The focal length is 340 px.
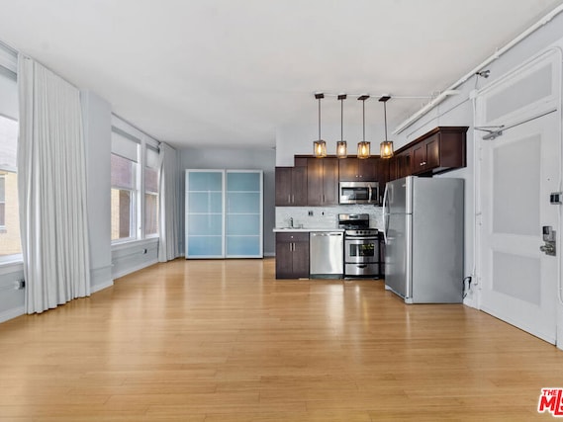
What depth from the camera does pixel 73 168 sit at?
4.44m

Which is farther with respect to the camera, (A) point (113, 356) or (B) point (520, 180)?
(B) point (520, 180)

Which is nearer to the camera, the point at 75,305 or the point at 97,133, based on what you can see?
the point at 75,305

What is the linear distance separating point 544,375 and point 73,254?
502 cm

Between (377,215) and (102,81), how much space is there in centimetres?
522

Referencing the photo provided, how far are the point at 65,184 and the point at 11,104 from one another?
3.46 ft

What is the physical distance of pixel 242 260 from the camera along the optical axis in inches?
334

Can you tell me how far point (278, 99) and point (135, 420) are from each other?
14.4 feet

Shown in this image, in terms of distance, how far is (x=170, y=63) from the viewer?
3858 mm

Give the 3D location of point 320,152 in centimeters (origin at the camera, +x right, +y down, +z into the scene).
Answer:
(51, -78, 458)

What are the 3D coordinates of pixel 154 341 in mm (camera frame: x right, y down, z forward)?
(-1137, 1171, 3005)

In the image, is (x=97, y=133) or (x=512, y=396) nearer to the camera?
(x=512, y=396)

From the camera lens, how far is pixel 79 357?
2.64 meters

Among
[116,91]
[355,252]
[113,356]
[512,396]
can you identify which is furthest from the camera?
[355,252]

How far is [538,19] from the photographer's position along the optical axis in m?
3.11

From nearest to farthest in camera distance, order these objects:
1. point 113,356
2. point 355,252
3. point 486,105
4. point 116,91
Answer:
point 113,356 → point 486,105 → point 116,91 → point 355,252

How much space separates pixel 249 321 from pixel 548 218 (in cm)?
295

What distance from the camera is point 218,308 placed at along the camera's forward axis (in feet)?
13.4

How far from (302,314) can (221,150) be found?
640cm

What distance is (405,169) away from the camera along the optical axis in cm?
553

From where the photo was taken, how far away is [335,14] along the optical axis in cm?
296

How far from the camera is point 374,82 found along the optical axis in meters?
4.52

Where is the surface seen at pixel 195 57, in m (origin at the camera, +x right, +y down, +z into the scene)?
(-0.95, -1.70, 3.72)
